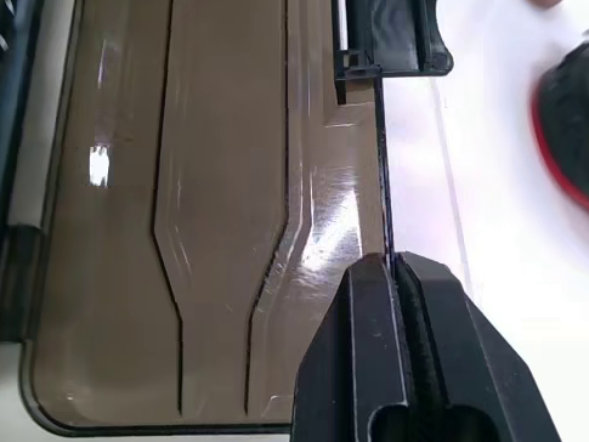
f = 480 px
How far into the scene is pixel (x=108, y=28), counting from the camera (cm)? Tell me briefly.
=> The camera depth at pixel (x=108, y=28) is 15.0 centimeters.
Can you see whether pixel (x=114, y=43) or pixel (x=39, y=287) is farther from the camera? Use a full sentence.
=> In terms of distance to the camera, between pixel (x=114, y=43) and pixel (x=39, y=287) the larger belongs to pixel (x=114, y=43).
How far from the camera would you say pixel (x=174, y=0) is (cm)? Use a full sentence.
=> Relative to the camera, pixel (x=174, y=0) sits at a depth of 15.4 centimeters.
